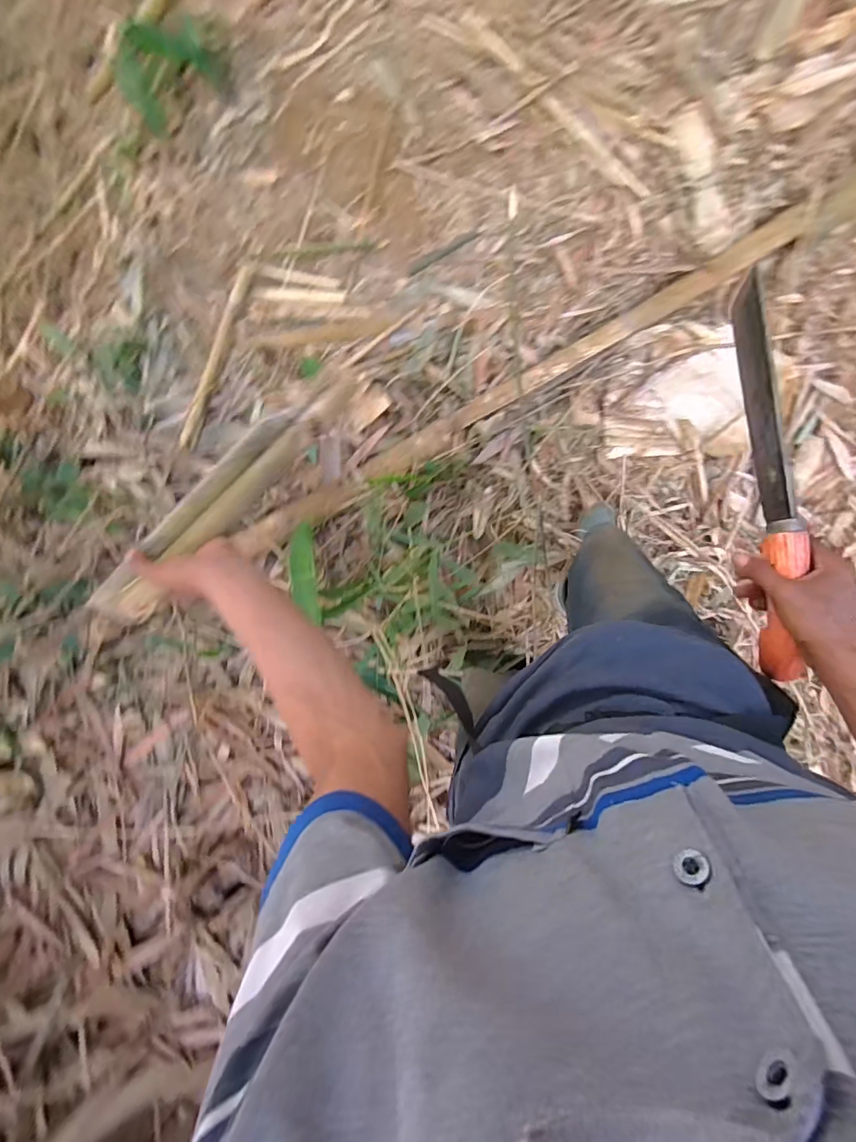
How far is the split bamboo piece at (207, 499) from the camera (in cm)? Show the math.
Opposite edges: (342, 375), (110, 619)
Physical span ≈ 38.3 cm
Apparent span = √((342 − 110)² + (619 − 375)²) = 337 px
Focal length ≈ 480 px
Distance from the camera = focal length × physical span ÷ apparent span = 480 × 38.3 ÷ 337 = 54.6 cm
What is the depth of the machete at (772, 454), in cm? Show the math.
Opposite edges: (757, 267), (790, 683)
Physical span ≈ 40.2 cm
Apparent span = √((790 − 757)² + (683 − 267)²) = 417 px
Distance from the camera = focal length × physical span ÷ apparent span = 480 × 40.2 ÷ 417 = 46.3 cm
